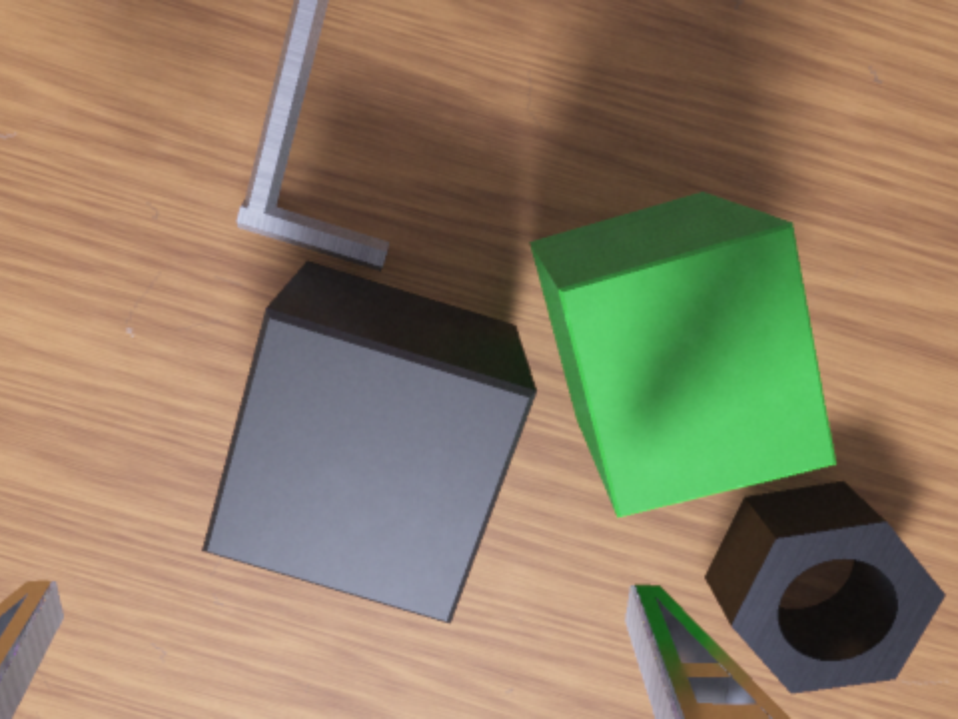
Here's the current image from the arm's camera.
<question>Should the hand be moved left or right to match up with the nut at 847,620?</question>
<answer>Right</answer>
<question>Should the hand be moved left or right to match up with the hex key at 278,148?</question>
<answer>Left</answer>
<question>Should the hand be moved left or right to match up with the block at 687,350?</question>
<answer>Right</answer>
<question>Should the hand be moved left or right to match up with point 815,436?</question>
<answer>Right</answer>
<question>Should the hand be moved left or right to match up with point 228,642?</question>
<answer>Left</answer>
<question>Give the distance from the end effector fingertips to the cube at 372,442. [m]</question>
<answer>0.031 metres</answer>
